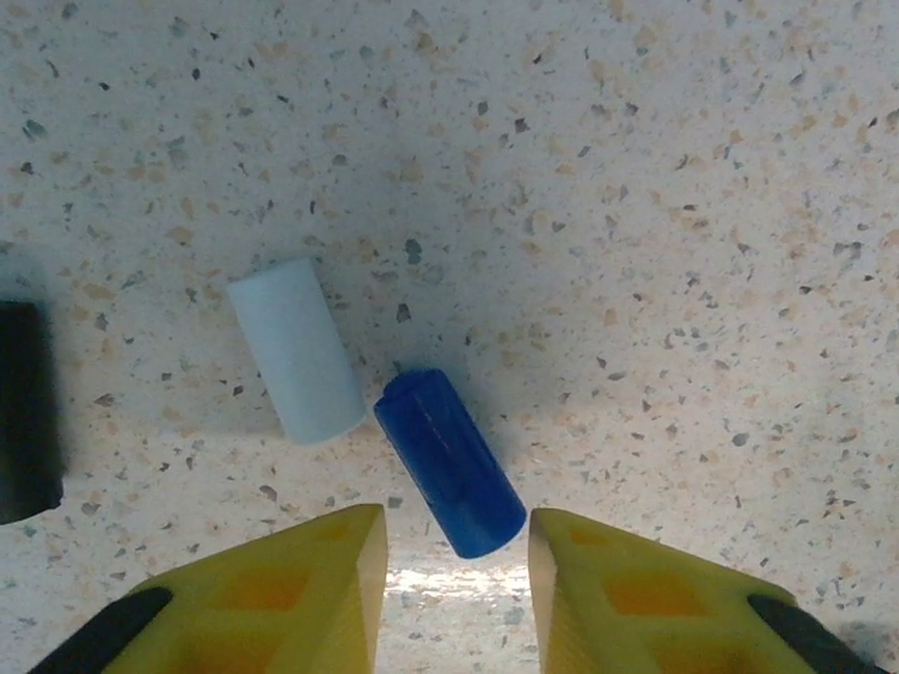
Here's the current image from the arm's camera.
Q1. Suppose a sheet of paper hides the photo's left half. Would most of the white cap at pixel (295, 348) be hidden?
A1. yes

Q2. If the white cap at pixel (295, 348) and the blue cap at pixel (450, 461) swapped places, would the white cap at pixel (295, 348) end up farther right in the picture?
A2. yes

